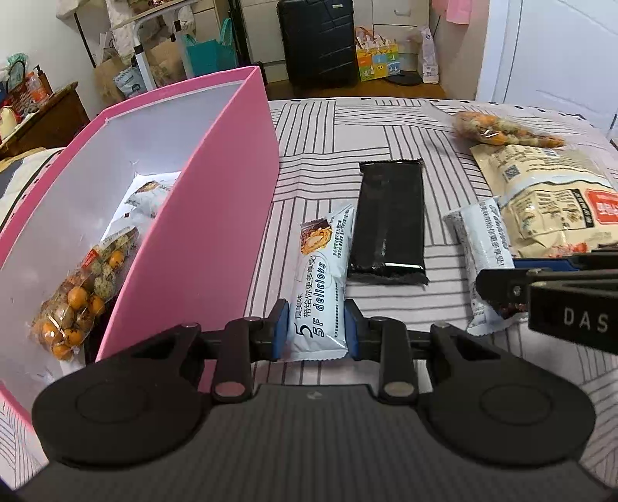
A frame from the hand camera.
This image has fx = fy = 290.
Width-wise, the white packet at 316,331 comes in at 0.028m.
The 3D distance between the pink-rimmed box at 185,246 and the white packet at 316,331 comes to 0.074m.
Between the white packet at 316,331 and the striped cloth at 325,138, the one that comes first in depth is the white packet.
The black suitcase at 316,28 and the striped cloth at 325,138 sit about 1.184m from each other.
Seen from the camera, the pink-rimmed box lies at a depth of 0.123m.
